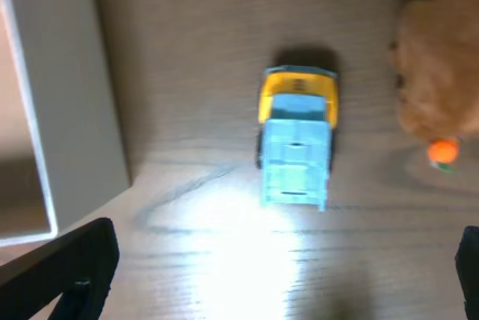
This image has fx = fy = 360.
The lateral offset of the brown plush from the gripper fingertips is 11.0 centimetres to the right.
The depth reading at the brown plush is 22.1 centimetres.
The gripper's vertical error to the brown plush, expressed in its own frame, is 2.1 centimetres up.
